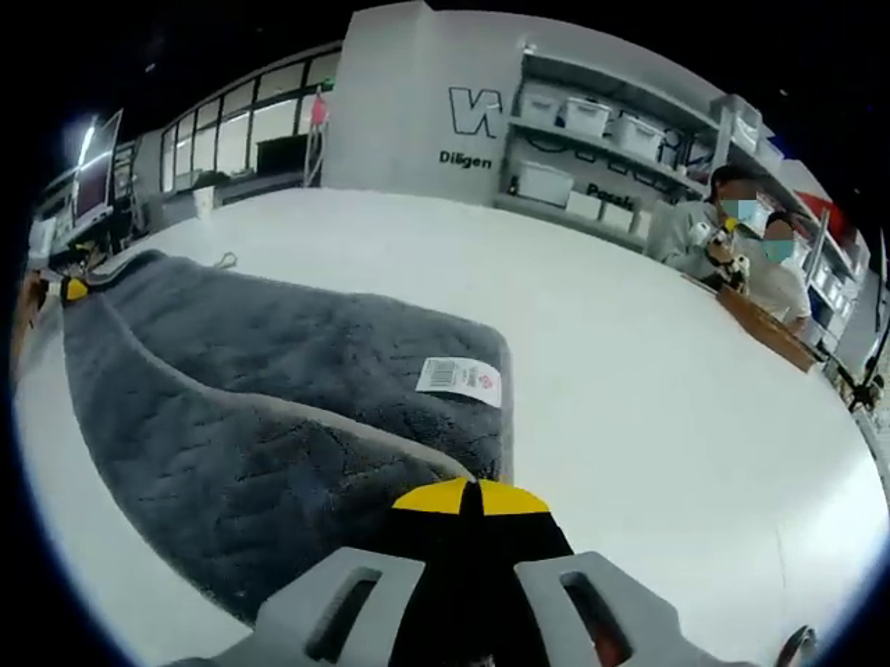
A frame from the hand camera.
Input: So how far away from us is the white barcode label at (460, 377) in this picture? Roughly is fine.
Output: About 17 centimeters.
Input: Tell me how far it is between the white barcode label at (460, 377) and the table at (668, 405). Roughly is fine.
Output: About 17 centimeters.
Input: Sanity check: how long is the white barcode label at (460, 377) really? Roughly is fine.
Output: About 5 centimeters.
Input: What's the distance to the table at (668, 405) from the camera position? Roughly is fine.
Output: About 19 centimeters.
